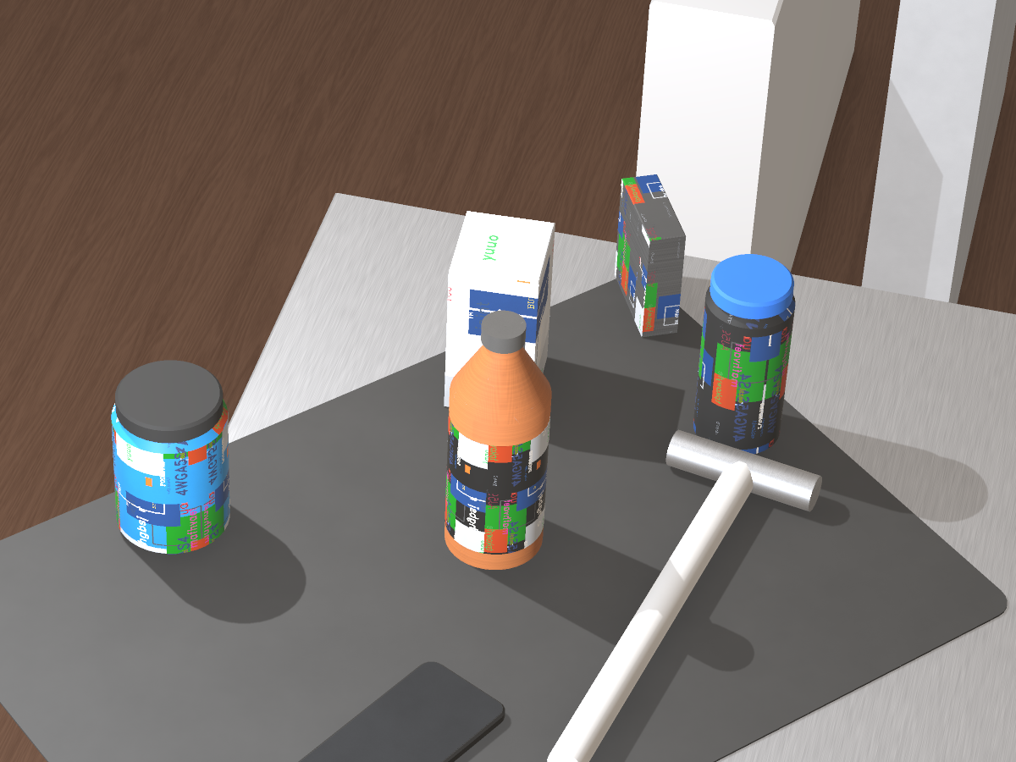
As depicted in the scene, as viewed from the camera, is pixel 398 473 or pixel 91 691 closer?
pixel 91 691

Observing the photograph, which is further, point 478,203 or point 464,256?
point 478,203

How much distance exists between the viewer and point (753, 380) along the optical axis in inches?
96.25

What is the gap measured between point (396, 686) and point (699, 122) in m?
1.25

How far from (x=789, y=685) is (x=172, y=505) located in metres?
0.44

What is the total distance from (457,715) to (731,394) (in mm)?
336

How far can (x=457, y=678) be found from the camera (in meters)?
2.31

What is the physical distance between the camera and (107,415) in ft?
12.56

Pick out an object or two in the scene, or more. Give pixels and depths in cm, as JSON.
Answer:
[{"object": "jar", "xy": [744, 353], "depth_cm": 242.8}, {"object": "box", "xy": [498, 281], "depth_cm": 244.3}]

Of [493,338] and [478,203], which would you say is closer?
[493,338]

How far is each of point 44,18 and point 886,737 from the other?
2381mm

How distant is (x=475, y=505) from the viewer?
236.3 centimetres

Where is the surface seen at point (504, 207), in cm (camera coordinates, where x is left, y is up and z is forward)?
(0.5, 20.9, 414.2)

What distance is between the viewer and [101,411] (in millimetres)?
3834

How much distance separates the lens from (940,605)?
239.0 cm

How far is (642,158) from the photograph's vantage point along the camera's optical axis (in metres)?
3.47

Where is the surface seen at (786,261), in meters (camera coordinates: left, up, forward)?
(-0.322, 0.139, 3.972)

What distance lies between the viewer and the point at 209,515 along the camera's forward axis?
2.38 meters
